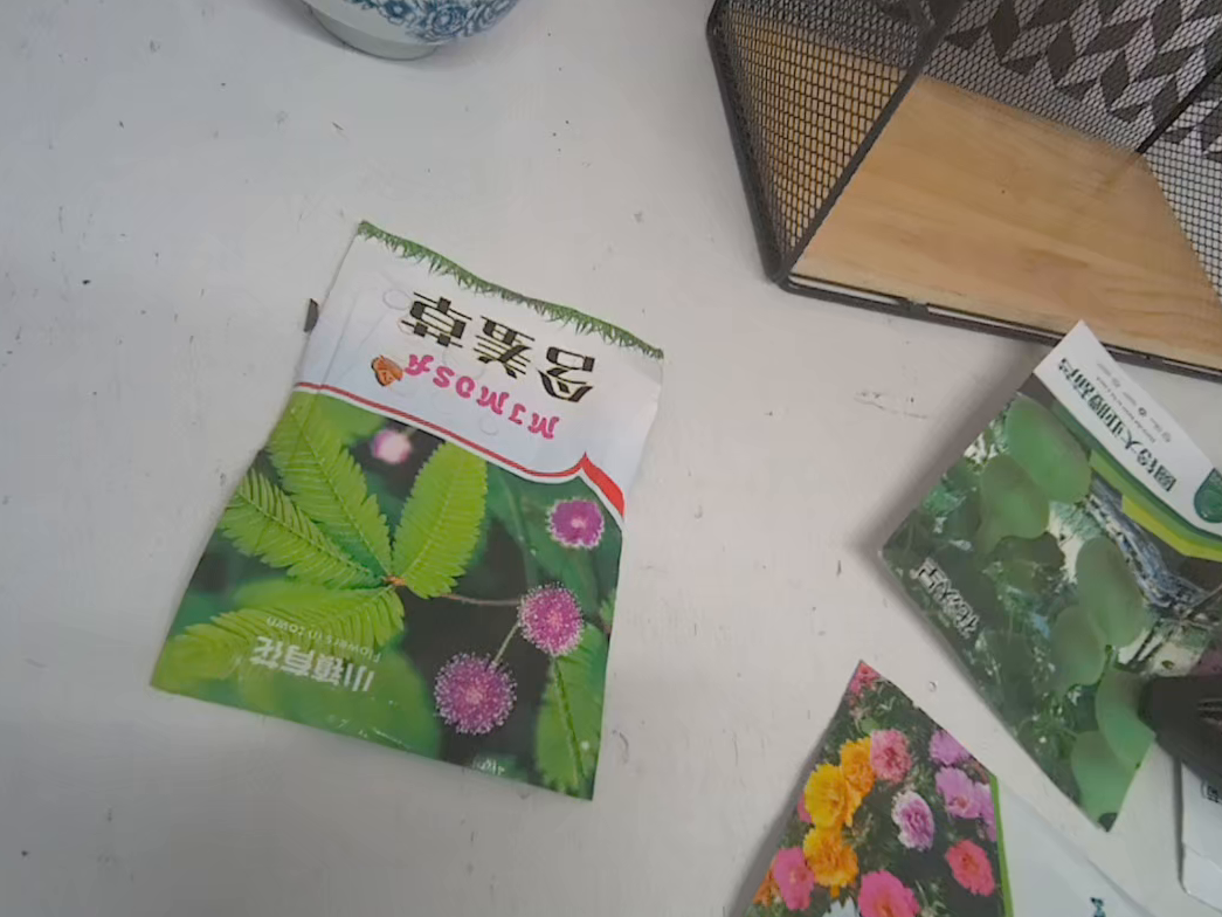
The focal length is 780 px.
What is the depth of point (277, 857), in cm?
17.2
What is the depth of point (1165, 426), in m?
0.333
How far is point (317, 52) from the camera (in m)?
0.285
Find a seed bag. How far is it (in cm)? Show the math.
Position in the image: (400, 590)
Edges: (258, 455), (621, 547)
Span in the image = √((621 − 258)² + (547 − 455)²) = 374 px
Real span ≈ 10.5 cm
Distance from the camera = focal length × real span / span in the image = 780 × 10.5 / 374 = 21.9 cm
